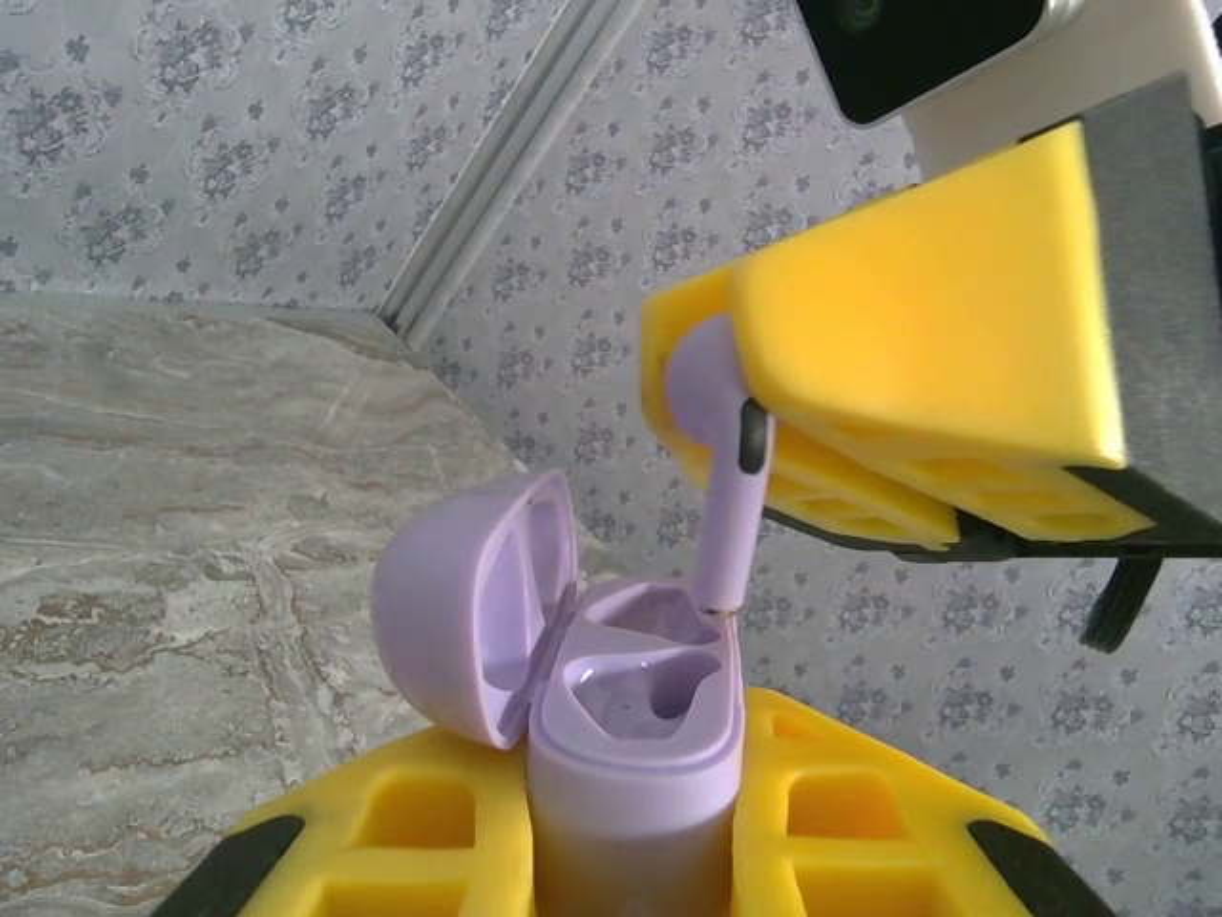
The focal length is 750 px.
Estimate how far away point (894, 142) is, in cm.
60.8
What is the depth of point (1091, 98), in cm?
13.4
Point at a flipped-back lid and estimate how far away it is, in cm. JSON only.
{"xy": [472, 597], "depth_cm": 6.3}
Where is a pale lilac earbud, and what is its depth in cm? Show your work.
Location: (715, 409)
Edge pixels: (708, 319), (745, 595)
Size in the image = √((745 - 708)² + (595 - 319)²) = 278 px
True size ≈ 3.0 cm
Distance from the camera = focal length × true size / size in the image = 750 × 3.0 / 278 = 8.1 cm
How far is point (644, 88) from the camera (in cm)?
68.2
